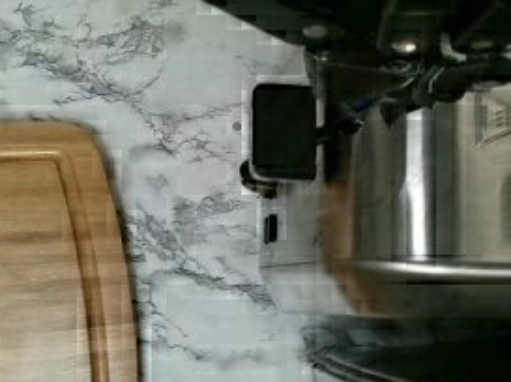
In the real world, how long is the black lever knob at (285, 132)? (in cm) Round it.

4 cm.

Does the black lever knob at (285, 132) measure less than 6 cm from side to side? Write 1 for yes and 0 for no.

1

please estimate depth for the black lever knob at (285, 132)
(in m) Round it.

0.23 m.

